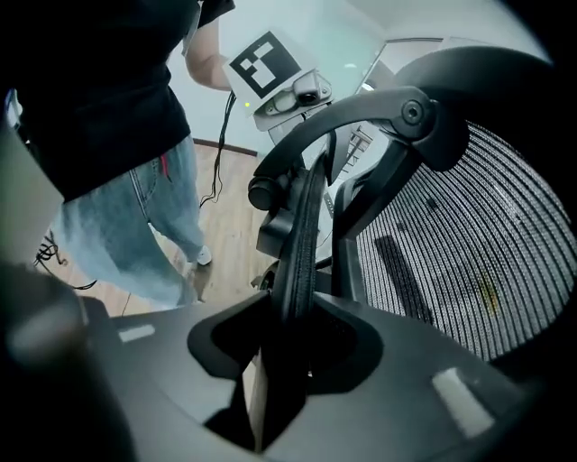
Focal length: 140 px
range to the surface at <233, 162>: 1685 millimeters
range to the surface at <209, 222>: 1103 millimeters
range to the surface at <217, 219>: 1149 millimeters
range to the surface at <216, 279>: 883 millimeters
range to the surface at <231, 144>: 1782 millimeters
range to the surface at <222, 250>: 1019 millimeters
